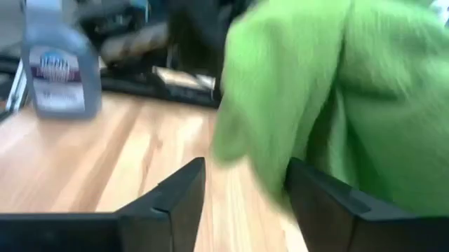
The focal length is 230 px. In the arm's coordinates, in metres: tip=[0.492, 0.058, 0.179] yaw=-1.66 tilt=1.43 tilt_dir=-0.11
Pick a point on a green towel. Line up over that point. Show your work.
Green towel: pixel (335, 101)
Spot straight below the gripper: (247, 165)
Offset right in the image ≈ 0.031 m
Offset up in the image ≈ 0.006 m
Image right, in the arm's axes = (cos(yaw), sin(yaw)) = (cos(-1.66), sin(-1.66)) = (-0.089, -0.996)
Image up, in the arm's axes = (-sin(yaw), cos(yaw)) = (0.996, -0.089)
Move = offset right × image right + offset up × image up = 0.031 × (-0.089, -0.996) + 0.006 × (0.996, -0.089) = (0.003, -0.031) m
Goal = tip + move = (0.492, 0.058) + (0.003, -0.031) = (0.495, 0.027) m
Length of the move = √(0.003² + (-0.031)²) = 0.031 m
Lined up before the move (within 0.02 m)? 0.031 ≥ 0.02, so no
